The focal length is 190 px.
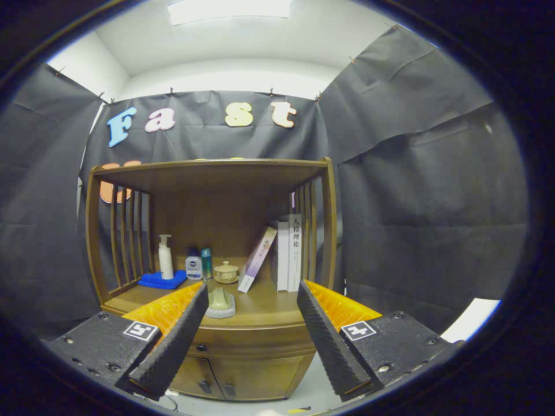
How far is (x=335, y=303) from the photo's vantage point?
0.106 metres

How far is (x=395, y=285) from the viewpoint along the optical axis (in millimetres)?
669

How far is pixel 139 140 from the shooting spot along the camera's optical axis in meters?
0.920

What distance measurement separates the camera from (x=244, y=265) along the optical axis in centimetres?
62.5

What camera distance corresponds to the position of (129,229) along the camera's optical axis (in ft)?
1.461

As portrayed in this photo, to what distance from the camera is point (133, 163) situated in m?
0.895

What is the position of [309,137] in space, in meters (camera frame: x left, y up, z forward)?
(-0.258, 0.623, 1.342)

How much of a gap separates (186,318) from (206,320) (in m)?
0.332

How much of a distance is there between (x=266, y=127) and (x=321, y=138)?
0.440 meters

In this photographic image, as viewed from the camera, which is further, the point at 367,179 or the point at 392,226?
the point at 367,179

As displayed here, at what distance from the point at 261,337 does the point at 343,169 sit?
1092 millimetres

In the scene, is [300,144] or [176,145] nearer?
[176,145]

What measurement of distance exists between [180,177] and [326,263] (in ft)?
1.346

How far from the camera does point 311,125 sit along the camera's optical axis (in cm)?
136.3

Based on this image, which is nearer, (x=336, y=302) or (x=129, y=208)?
(x=336, y=302)

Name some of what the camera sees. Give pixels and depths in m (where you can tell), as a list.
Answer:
- cabinet (250, 370)
- worktop (261, 309): 0.394 m

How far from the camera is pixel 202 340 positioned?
0.273m

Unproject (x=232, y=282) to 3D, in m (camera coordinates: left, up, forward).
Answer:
(0.144, -0.287, 0.567)
